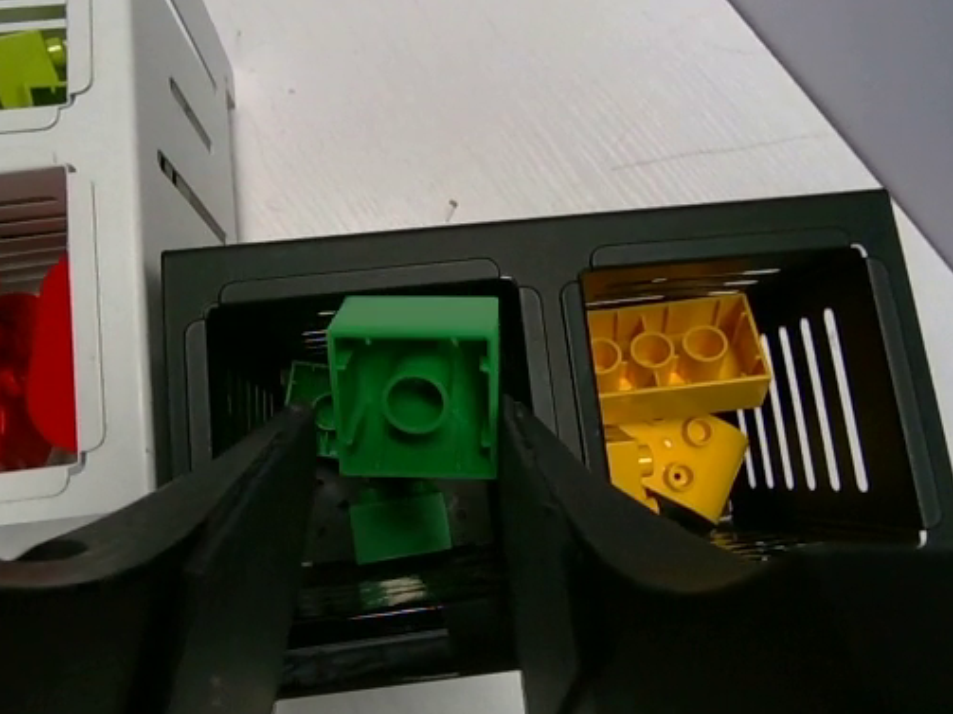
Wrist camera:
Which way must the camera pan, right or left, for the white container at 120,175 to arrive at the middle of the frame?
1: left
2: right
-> 1: left
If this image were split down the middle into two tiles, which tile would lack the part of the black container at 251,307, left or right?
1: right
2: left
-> 1: right
